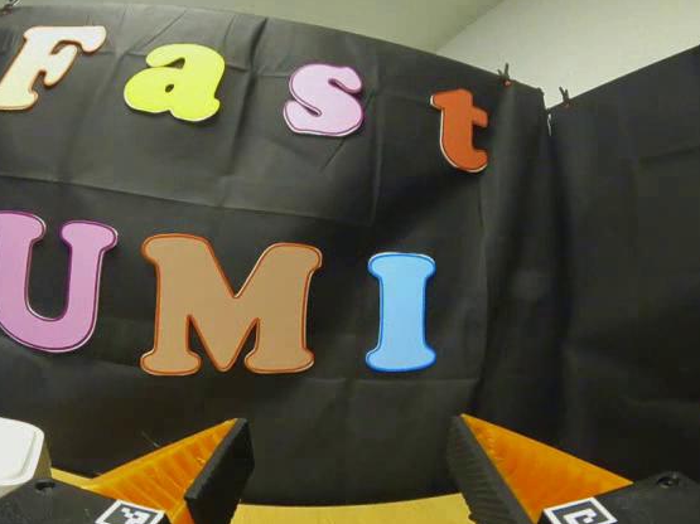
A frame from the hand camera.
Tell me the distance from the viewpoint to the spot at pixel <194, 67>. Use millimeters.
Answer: Estimated at 770 millimeters.
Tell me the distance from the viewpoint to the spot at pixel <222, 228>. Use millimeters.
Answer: Estimated at 740 millimeters.
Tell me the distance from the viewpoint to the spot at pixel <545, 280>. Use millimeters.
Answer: Estimated at 838 millimeters.
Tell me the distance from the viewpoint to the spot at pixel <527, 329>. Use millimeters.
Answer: Estimated at 810 millimeters.
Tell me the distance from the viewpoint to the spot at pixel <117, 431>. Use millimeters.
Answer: Estimated at 629 millimeters.
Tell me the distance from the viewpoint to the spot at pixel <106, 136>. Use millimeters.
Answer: Estimated at 683 millimeters.
